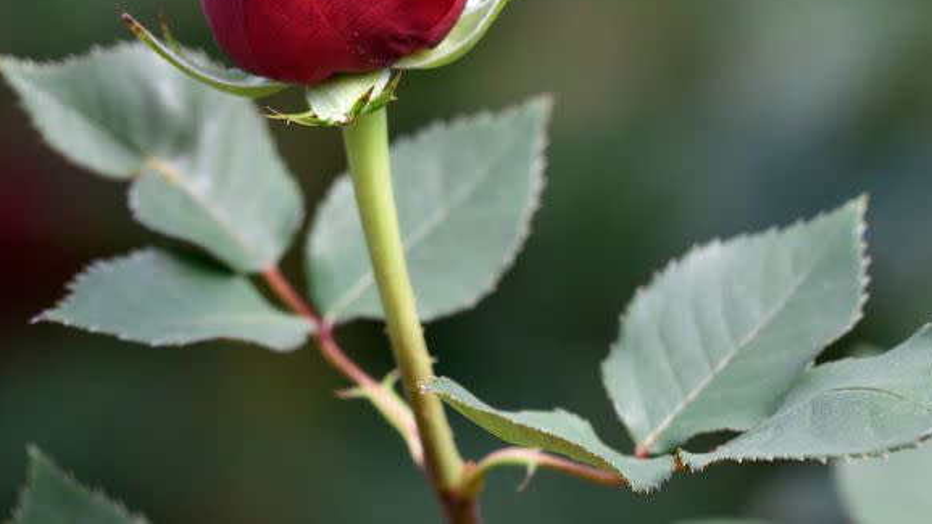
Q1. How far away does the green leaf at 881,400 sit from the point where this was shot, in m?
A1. The camera is 0.31 metres from the green leaf at 881,400.

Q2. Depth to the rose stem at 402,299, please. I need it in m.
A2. 0.34 metres from the camera.

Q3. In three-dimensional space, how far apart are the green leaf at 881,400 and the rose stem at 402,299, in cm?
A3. Just about 7 centimetres.

